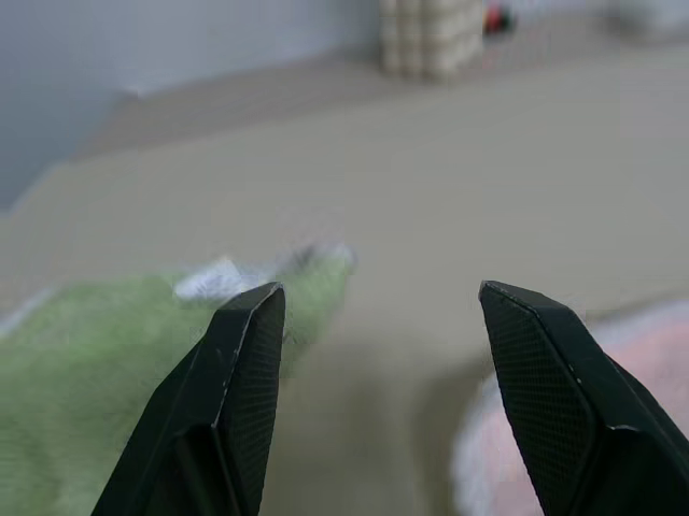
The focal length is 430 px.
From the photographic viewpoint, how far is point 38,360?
14.9 cm

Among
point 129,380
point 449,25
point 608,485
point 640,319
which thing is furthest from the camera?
point 449,25

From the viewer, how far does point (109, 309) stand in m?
0.17

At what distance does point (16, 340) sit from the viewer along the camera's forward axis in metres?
0.16

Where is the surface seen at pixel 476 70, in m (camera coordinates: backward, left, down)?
(-0.432, -0.135, -0.193)

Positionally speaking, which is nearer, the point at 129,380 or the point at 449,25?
the point at 129,380

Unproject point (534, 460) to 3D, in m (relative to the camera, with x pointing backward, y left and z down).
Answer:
(-0.076, -0.034, 0.036)

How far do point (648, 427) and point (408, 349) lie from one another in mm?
124

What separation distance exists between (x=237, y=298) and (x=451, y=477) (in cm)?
9.8

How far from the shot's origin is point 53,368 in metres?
0.14

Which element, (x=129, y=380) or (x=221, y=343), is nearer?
(x=221, y=343)

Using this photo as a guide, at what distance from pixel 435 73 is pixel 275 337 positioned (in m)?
0.40

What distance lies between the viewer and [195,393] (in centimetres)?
6.4

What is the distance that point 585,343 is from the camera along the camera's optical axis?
0.07 meters

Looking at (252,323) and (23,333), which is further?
(23,333)

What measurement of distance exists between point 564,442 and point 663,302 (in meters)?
0.15

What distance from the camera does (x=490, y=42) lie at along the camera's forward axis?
1.605 feet

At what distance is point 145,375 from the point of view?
0.14 meters

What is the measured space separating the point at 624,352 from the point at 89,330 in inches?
7.95

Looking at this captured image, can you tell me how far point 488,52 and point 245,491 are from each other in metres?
0.51

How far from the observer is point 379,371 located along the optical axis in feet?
0.57

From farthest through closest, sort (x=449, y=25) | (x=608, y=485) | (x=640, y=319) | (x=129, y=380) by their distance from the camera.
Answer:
(x=449, y=25) > (x=640, y=319) > (x=129, y=380) > (x=608, y=485)

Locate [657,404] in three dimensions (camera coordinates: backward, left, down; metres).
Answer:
(-0.062, -0.046, 0.021)
